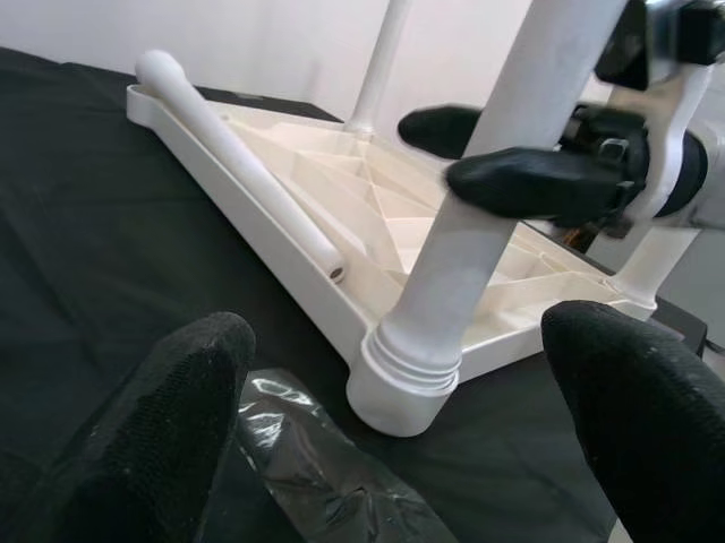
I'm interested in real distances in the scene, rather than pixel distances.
**Question:** What is the distance between pixel (228, 354) and pixel (278, 213), measured point to point? A rough figure will do. Tell me briefly.
**Answer:** Close to 229 mm.

**Question:** What is the distance between pixel (58, 201) and pixel (28, 77), measured point to point? A rough figure will do. Tell me briefly.
**Answer:** Close to 296 mm.

**Question:** What is the distance between pixel (596, 120) and pixel (305, 381), measured point to point? A rough figure will do. Tell me briefly.
**Answer:** Close to 183 mm.

**Question:** Pixel (596, 120) is how far from the camera? A rough figure will do. Tell me briefly.
**Answer:** 191 mm from the camera.

**Question:** Pixel (172, 153) and pixel (278, 213): which is further from the camera? Tell me briefly.
**Answer:** Pixel (172, 153) is further.

